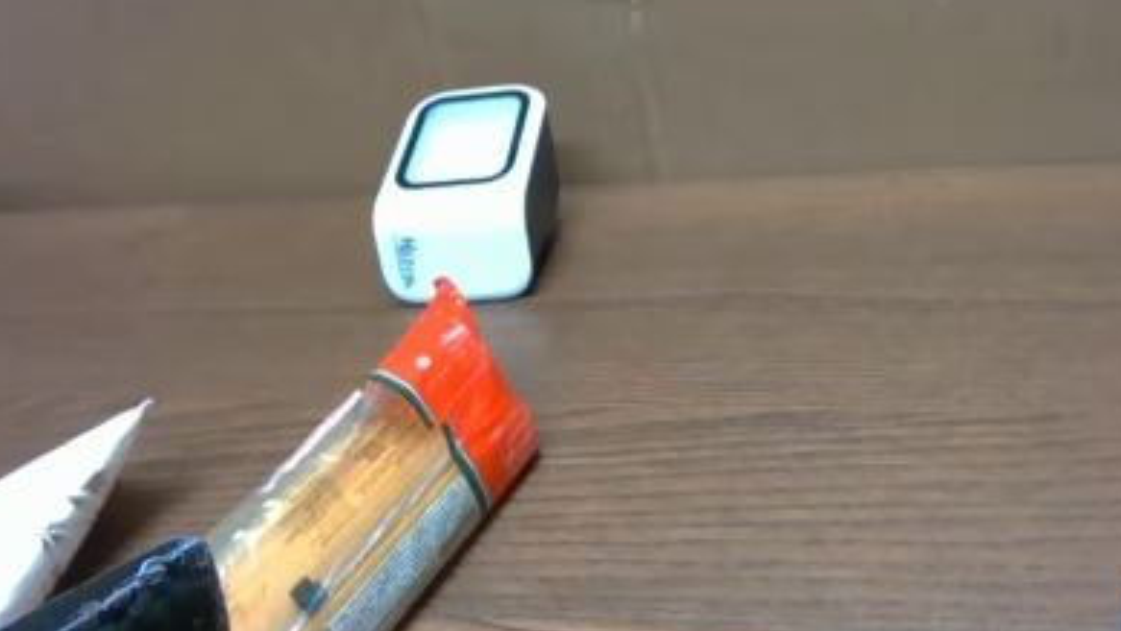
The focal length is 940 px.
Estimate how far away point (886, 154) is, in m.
0.623
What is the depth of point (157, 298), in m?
0.605
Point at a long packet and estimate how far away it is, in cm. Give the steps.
Location: (361, 517)
Edges: (270, 479), (413, 599)
Size in the image = √((413 - 270)² + (599 - 479)²) = 187 px
Real size ≈ 6.3 cm
Distance from the camera = focal length · real size / size in the image = 940 · 6.3 / 187 = 31.7 cm
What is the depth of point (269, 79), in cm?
70.3
